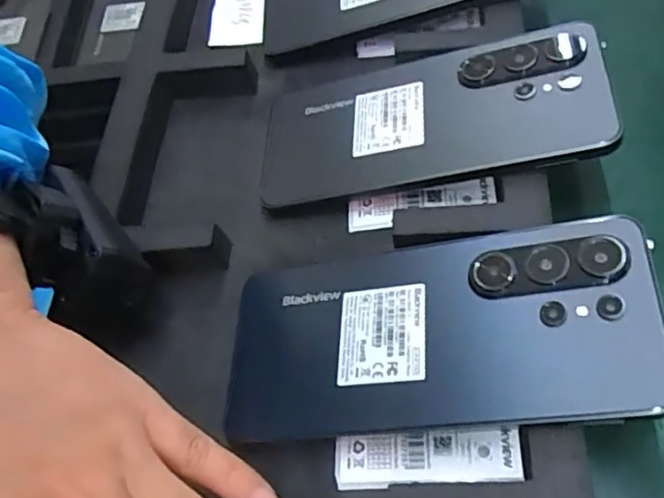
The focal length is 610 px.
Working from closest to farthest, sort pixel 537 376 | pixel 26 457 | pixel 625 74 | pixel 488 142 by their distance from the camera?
pixel 26 457 → pixel 537 376 → pixel 488 142 → pixel 625 74

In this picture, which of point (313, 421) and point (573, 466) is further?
point (313, 421)

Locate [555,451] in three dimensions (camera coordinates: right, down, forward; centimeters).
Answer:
(7.6, 6.9, 20.3)

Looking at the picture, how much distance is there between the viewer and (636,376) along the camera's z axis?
0.20 metres

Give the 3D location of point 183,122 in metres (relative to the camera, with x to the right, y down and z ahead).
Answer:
(-0.084, -0.073, 0.357)

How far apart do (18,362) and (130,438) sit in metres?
0.04

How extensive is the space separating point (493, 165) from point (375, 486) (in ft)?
0.46

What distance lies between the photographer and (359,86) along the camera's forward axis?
1.031 ft

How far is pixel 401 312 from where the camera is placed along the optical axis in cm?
24.2

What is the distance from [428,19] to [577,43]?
3.46 inches

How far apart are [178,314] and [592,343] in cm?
18.1

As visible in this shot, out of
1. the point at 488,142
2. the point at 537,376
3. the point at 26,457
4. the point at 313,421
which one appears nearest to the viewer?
the point at 26,457

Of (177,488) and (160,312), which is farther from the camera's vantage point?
(160,312)

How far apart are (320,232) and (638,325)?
149 mm

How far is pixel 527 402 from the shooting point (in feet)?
0.68

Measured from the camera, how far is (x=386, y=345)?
237mm

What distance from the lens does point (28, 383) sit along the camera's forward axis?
0.20 meters

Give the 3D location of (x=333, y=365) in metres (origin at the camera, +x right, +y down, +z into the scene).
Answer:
(0.001, 0.046, 0.243)

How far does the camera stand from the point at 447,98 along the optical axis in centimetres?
28.9

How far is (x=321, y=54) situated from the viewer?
35.3cm

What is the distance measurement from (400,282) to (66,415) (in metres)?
0.13

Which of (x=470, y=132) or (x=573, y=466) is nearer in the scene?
(x=573, y=466)

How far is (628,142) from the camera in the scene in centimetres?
29.6
